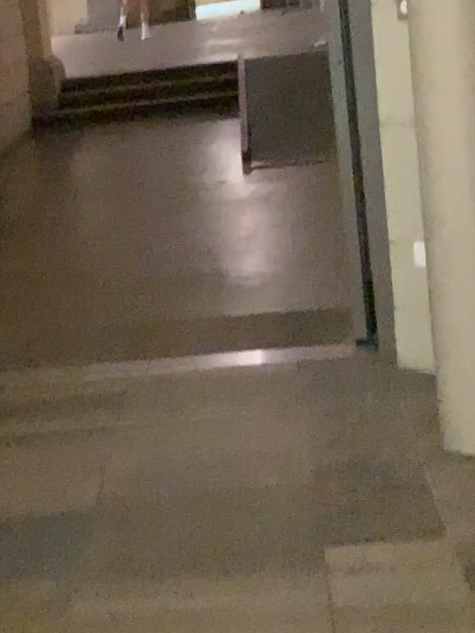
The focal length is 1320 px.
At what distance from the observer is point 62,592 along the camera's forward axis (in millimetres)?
3157

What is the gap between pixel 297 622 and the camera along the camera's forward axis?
2940 millimetres

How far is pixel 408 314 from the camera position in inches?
175

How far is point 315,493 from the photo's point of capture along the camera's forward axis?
3604mm

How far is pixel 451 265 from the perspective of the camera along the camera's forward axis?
3.72 meters

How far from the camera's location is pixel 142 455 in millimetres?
3960

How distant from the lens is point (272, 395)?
174 inches

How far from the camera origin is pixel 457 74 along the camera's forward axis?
3548 millimetres
